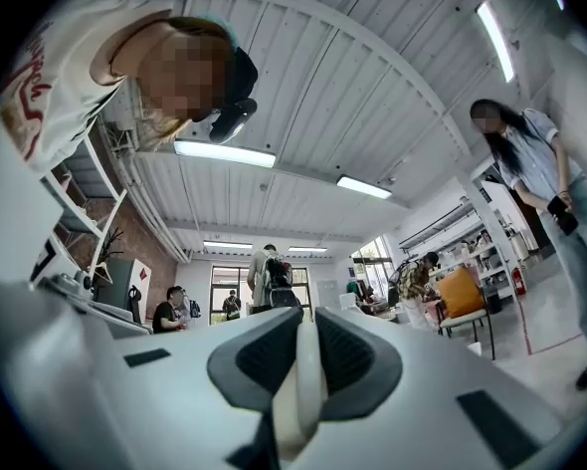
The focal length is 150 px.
[INFO] viewer distance to point (x=379, y=227): 4.16 m
[INFO] spatial distance point (x=275, y=157) to point (x=299, y=232): 2.60 m
[INFO] point (x=179, y=234)–point (x=359, y=275) distance: 6.35 m
[INFO] depth reading for point (x=359, y=275): 5.64 m
[INFO] distance camera to point (x=295, y=213): 3.38 m
[INFO] estimated depth of point (x=371, y=279): 5.61 m
